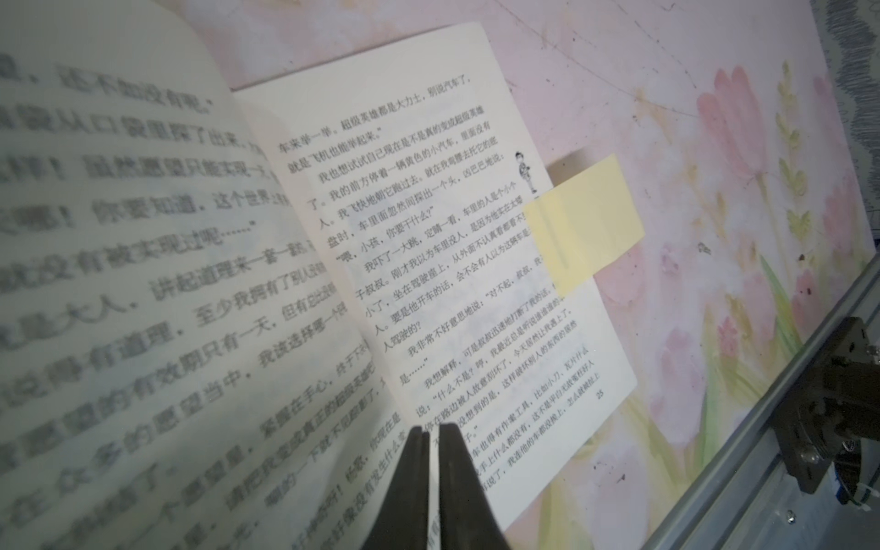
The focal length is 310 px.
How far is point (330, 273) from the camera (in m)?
0.122
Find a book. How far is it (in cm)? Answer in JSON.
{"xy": [429, 266], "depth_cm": 13.7}
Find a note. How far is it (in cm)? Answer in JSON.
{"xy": [585, 224], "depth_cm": 17.0}
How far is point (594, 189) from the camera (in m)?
0.172
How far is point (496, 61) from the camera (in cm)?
16.2
